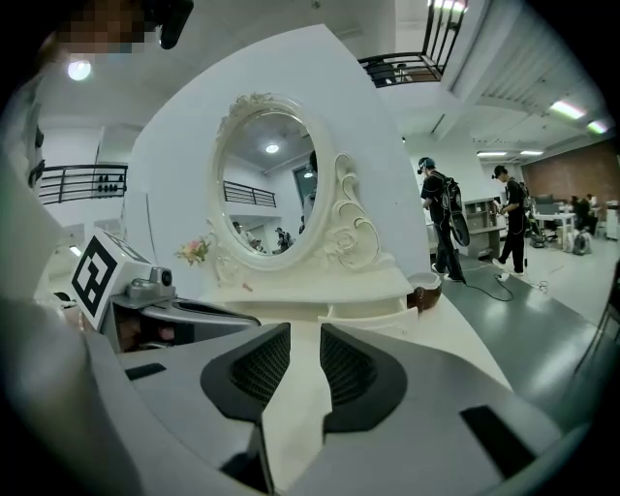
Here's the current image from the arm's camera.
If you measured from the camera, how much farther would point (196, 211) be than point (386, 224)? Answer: around 269 millimetres
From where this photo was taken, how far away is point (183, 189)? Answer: around 670 millimetres
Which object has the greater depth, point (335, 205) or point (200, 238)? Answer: point (200, 238)
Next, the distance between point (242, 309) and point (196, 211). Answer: around 555 millimetres
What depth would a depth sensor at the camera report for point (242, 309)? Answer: around 509 millimetres
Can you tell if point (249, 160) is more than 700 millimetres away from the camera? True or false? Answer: false
